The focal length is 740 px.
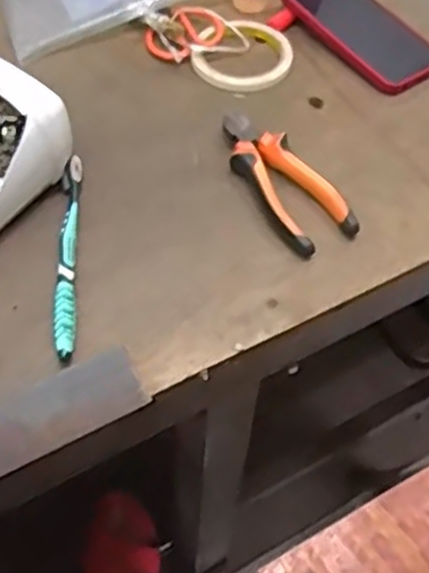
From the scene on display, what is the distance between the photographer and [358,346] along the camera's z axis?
126.7cm

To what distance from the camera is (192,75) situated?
69.2 cm

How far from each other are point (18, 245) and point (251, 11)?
0.37 m

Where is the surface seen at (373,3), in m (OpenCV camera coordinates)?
(0.166, -0.296, 0.761)

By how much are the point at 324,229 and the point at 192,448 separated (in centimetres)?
28.2

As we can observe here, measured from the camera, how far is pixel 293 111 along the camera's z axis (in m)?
0.67

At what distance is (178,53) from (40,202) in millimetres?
220

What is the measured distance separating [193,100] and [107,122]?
0.09 m

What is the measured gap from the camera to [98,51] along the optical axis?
700 millimetres

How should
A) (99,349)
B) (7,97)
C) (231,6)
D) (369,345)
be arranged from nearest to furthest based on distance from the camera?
(99,349) < (7,97) < (231,6) < (369,345)

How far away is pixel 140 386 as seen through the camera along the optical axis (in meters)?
0.51

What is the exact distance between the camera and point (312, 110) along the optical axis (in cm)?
67.8

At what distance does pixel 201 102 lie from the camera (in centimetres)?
67.2

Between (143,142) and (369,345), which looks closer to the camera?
(143,142)

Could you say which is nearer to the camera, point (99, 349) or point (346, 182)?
point (99, 349)

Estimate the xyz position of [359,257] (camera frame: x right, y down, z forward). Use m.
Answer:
(0.111, -0.024, 0.579)

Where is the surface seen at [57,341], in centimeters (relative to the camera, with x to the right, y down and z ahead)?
(-10.9, 3.7, 51.2)

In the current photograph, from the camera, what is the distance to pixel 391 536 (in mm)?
506

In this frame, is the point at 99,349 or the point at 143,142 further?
the point at 143,142

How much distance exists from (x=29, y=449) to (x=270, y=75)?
0.41 metres

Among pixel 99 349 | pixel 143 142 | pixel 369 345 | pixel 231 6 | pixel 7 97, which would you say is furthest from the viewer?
pixel 369 345

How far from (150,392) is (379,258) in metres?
0.21

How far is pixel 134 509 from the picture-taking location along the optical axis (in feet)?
3.24
